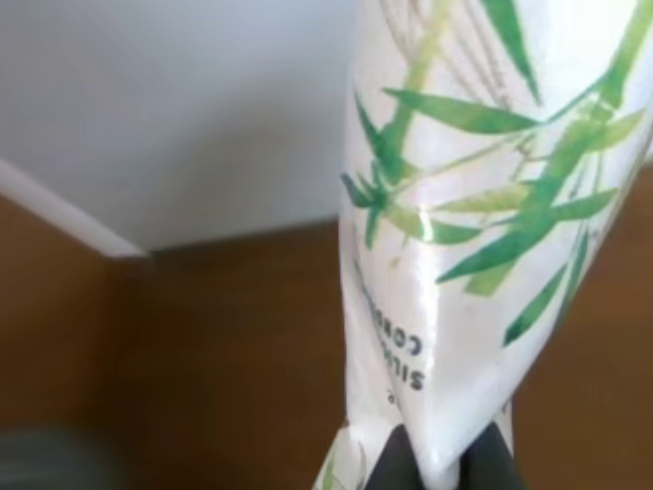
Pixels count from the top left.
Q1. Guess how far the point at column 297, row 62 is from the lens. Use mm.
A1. Roughly 511 mm

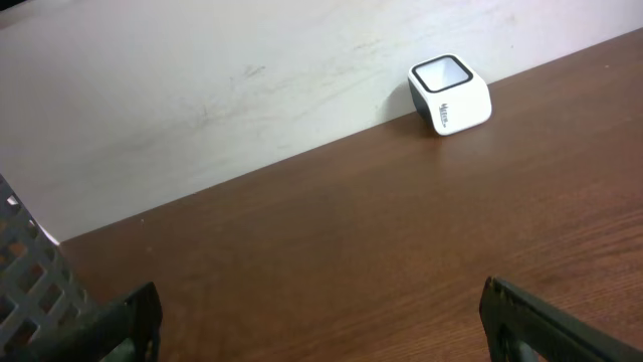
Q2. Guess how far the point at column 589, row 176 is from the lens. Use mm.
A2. Roughly 337 mm

